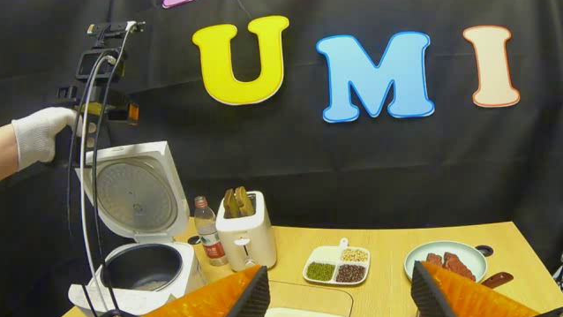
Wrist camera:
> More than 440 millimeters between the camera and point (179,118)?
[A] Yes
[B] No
A
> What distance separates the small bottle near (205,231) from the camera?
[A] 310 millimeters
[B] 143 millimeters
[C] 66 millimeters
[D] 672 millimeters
D
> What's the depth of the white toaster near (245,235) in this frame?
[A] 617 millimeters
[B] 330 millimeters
A
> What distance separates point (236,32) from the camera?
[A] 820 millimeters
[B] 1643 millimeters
A
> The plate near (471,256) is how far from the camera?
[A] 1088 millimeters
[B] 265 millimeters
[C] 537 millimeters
C
